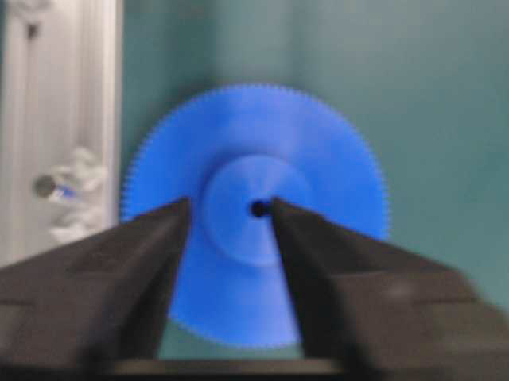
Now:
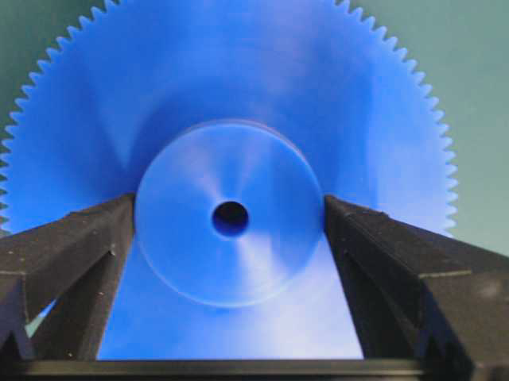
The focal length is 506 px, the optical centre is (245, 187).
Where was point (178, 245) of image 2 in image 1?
[230, 226]
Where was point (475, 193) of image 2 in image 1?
[406, 217]
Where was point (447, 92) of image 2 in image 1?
[380, 157]
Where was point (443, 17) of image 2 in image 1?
[373, 118]
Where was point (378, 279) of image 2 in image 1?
on the gripper
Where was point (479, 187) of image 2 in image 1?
[408, 213]
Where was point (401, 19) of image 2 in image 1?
[349, 118]
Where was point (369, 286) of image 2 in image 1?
on the gripper
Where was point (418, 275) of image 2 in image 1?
on the gripper
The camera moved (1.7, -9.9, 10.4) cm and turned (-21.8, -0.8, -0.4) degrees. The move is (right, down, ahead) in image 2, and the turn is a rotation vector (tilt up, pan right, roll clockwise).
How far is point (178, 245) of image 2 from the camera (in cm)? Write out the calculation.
Same point in image 1: (230, 226)
Lens distortion: small
Without the rotation = (230, 226) rotated by (21.8, 0.8, 0.4) degrees = (237, 28)
Disparity in y = 28 − 245 = -217 px
Pixels from centre = 28 − 187 = -159 px
Depth = (focal length × move down − pixels from centre × move ahead) ÷ disparity = (506 × (-9.9) − (-159) × 10.4) ÷ (-217) = (-5009.4 − (-1653.6)) ÷ (-217) = -3355.8 ÷ (-217) = 15.5 cm
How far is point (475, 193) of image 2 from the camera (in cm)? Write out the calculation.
Same point in image 1: (406, 217)
Lens distortion: small
Without the rotation = (406, 217) rotated by (21.8, 0.8, 0.4) degrees = (423, 20)
Disparity in y = 20 − 193 = -173 px
Pixels from centre = 20 − 187 = -167 px
Depth = (focal length × move down − pixels from centre × move ahead) ÷ disparity = (506 × (-9.9) − (-167) × 10.4) ÷ (-173) = (-5009.4 − (-1736.8)) ÷ (-173) = -3272.6 ÷ (-173) = 18.9 cm
